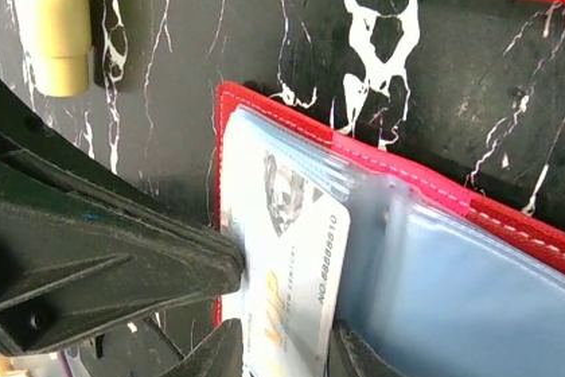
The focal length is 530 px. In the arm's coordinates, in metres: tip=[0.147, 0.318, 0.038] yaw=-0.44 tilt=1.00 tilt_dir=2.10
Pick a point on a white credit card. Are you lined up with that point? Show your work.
White credit card: pixel (289, 226)
Spot straight below the gripper: (299, 326)
Error right in the image ≈ -0.006 m
Error up in the image ≈ 0.028 m
Image right, in the arm's axes = (cos(yaw), sin(yaw)) = (cos(-0.44), sin(-0.44)) = (0.905, -0.426)
Image up, in the arm's axes = (-sin(yaw), cos(yaw)) = (0.426, 0.905)
Move = error right · image right + error up · image up = -0.006 · (0.905, -0.426) + 0.028 · (0.426, 0.905) = (0.006, 0.028) m
New position = tip + move = (0.147, 0.318) + (0.006, 0.028) = (0.153, 0.346) m
Length of the move = √(0.006² + 0.028²) = 0.029 m
Lined up (within 0.02 m)? 0.029 ≥ 0.02, so no
